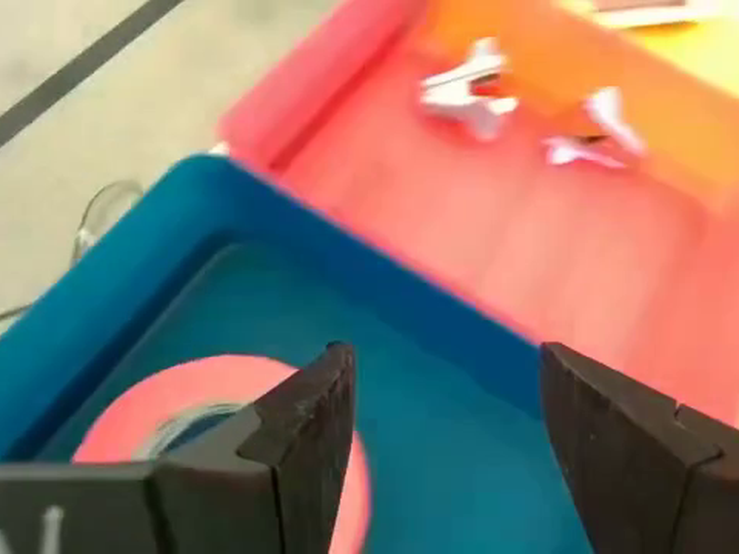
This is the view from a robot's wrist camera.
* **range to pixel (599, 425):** 3.0 in
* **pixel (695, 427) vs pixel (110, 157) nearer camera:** Pixel (695, 427)
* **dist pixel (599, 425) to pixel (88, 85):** 61.8 in
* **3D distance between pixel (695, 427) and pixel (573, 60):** 10.9 in
